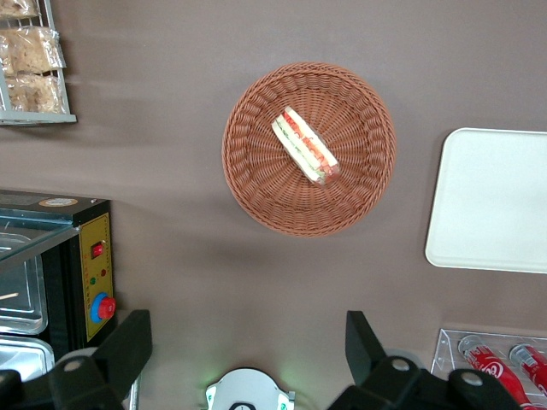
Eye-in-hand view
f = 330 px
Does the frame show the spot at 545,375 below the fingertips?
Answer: yes
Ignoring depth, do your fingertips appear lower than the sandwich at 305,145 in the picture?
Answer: yes
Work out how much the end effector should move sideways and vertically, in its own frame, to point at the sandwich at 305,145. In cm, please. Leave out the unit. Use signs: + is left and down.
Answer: -6.1, -9.1
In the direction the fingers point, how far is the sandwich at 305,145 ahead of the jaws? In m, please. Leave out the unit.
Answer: 0.375
